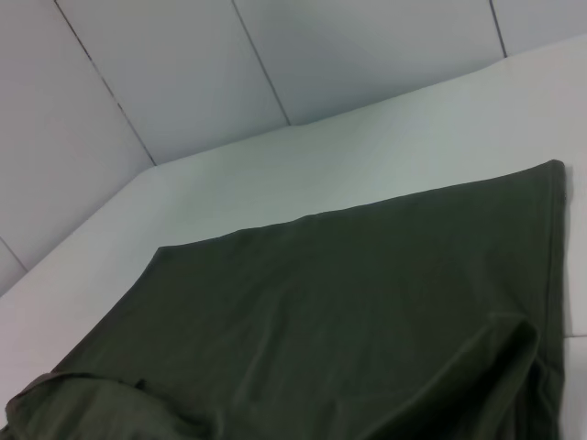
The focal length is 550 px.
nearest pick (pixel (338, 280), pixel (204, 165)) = pixel (338, 280)
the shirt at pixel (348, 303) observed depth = 0.487 m
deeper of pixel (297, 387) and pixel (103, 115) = pixel (103, 115)
